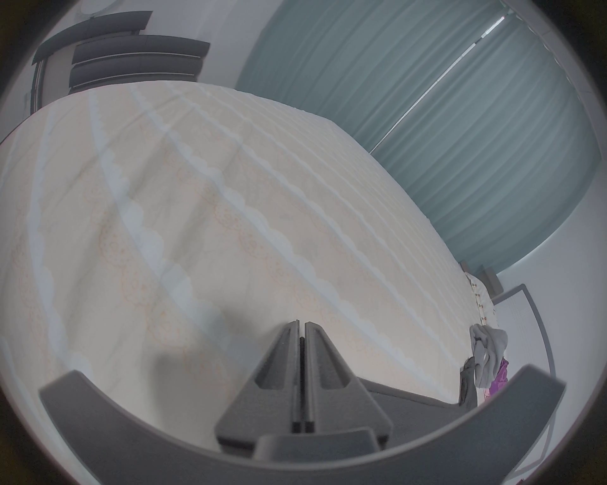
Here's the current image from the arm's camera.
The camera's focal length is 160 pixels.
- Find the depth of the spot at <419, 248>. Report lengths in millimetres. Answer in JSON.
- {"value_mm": 367}
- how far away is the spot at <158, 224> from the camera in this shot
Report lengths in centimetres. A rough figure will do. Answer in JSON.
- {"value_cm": 9}
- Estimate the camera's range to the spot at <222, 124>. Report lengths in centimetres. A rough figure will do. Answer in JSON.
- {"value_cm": 19}
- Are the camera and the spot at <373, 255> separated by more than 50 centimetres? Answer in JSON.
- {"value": false}
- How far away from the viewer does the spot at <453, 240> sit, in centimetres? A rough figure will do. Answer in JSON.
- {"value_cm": 107}
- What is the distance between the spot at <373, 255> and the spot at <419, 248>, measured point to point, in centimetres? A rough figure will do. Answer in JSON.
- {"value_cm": 26}
